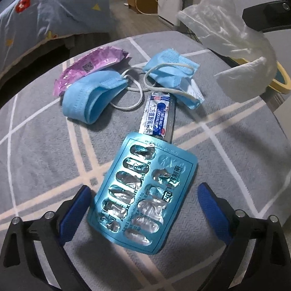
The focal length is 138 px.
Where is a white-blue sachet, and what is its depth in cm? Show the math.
Pixel: (158, 114)
Edge pixels: (143, 111), (174, 119)
Size in pixels = sqrt((174 - 143)^2 + (119 - 111)^2) = 32 px
True size ≈ 3.2 cm
Distance = focal length * true size / size in pixels = 138 * 3.2 / 32 = 13.8 cm
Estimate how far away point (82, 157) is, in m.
0.129
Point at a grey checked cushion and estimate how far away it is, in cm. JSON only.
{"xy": [32, 143], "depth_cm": 13.4}
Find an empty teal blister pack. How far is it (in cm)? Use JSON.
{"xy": [142, 197], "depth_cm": 10.6}
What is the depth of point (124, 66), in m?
0.173
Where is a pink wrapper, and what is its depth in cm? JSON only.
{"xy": [91, 65], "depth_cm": 15.1}
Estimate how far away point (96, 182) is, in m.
0.120
